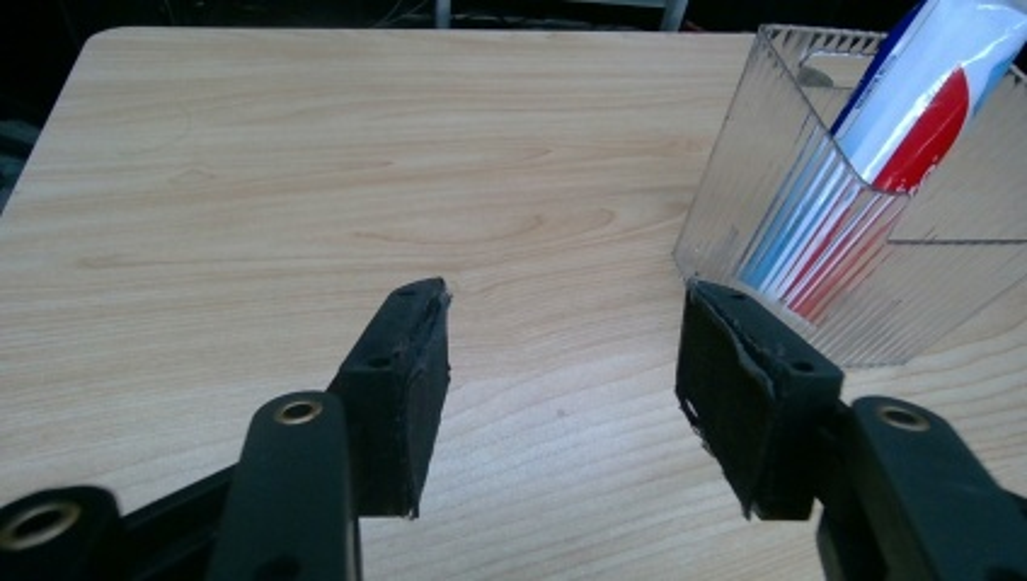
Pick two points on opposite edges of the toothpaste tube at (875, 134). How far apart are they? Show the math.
True size ~ 3.9 cm
Edge pixels: (843, 112), (928, 171)
Size in the image = sqrt((928 - 843)**2 + (171 - 112)**2) = 103 px
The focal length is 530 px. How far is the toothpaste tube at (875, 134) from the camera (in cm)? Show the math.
Distance = focal length * true size / size in the image = 530 * 3.9 / 103 = 20.1 cm
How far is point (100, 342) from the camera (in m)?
0.204
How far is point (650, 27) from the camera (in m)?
2.019
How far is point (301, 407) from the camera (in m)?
0.069
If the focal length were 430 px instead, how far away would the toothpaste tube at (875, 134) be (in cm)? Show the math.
Distance = focal length * true size / size in the image = 430 * 3.9 / 103 = 16.3 cm
